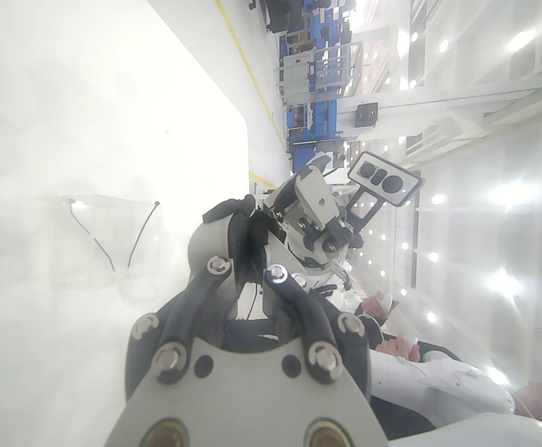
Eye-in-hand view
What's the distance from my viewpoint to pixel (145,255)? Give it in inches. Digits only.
11.5
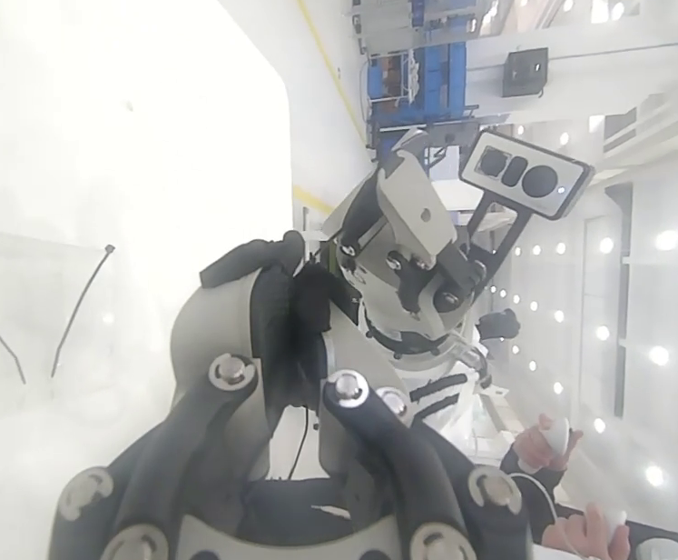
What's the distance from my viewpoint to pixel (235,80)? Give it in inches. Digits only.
21.4
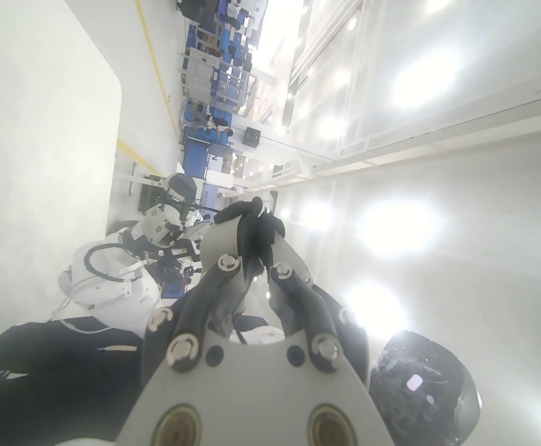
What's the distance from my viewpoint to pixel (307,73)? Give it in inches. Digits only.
224.0
